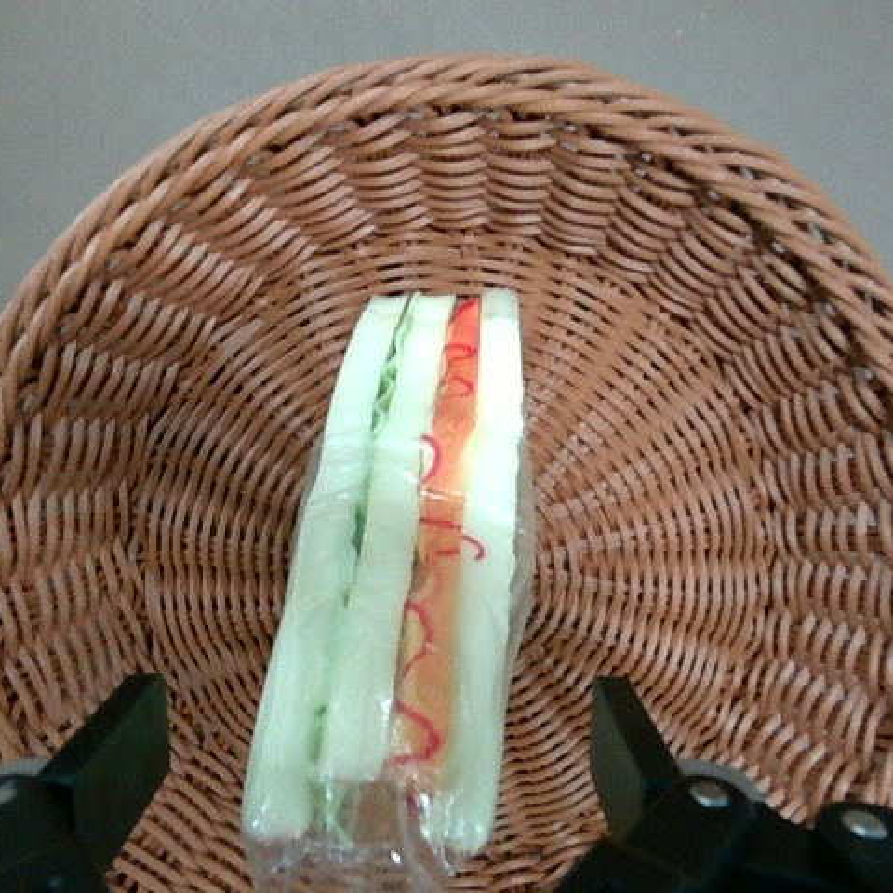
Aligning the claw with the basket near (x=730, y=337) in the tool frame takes 4.1 in to the right and 3.1 in up.
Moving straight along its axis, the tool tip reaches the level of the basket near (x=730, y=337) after 3.1 in.
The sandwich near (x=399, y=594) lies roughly 1.0 in from the fingertips.
